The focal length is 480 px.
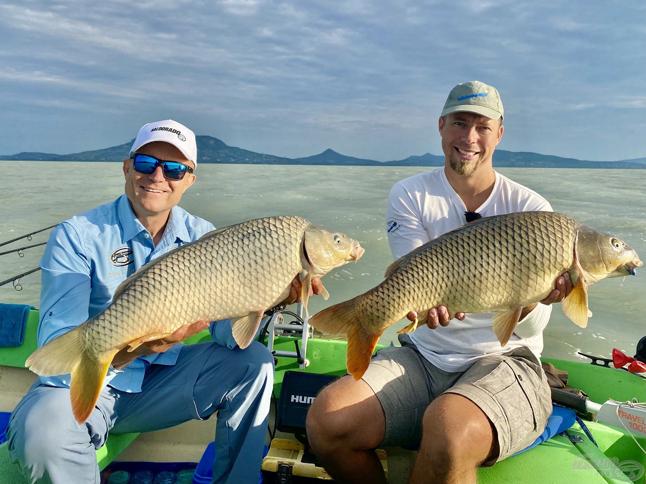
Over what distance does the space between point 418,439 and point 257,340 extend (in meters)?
0.99

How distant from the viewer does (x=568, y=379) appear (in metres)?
2.92

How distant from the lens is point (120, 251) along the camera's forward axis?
230 centimetres

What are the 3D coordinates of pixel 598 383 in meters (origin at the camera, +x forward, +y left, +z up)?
(2.82, -1.60, -0.82)

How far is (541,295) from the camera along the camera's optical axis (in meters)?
1.94

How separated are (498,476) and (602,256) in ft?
3.27

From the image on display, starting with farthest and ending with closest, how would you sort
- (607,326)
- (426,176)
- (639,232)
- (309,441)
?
(639,232) → (607,326) → (426,176) → (309,441)

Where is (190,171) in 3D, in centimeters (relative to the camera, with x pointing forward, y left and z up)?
(247, 68, 36)

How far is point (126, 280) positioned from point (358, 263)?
1022cm

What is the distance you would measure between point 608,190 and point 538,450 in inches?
1134

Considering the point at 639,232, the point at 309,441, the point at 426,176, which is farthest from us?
the point at 639,232

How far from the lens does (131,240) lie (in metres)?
2.34

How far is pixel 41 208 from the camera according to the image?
19.2 metres

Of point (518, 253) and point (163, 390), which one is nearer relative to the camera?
point (518, 253)

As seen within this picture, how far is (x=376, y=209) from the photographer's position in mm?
17875

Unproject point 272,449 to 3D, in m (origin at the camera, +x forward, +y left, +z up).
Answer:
(2.45, 0.25, -1.05)

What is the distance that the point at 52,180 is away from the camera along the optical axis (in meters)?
31.7

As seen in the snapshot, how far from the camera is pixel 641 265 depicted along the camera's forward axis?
1.79 m

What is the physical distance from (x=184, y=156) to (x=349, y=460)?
1.62m

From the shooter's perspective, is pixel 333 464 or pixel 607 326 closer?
pixel 333 464

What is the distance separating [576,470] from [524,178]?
3515 centimetres

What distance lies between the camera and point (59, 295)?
6.81 ft
